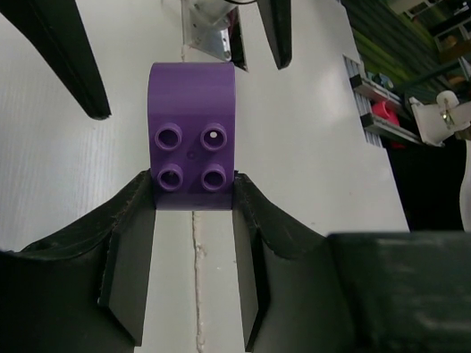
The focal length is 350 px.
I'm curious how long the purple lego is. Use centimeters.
around 5.6 cm
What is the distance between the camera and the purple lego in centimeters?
around 12.6 cm
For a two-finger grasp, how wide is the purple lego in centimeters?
around 3.1 cm
